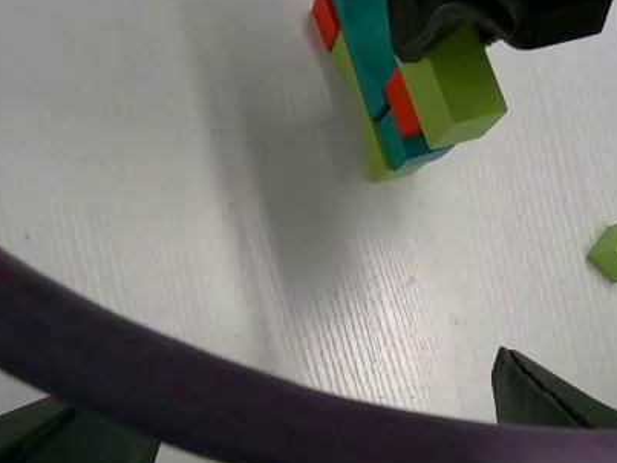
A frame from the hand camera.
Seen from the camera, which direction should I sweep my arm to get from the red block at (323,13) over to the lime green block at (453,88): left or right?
right
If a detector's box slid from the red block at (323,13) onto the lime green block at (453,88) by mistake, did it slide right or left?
right
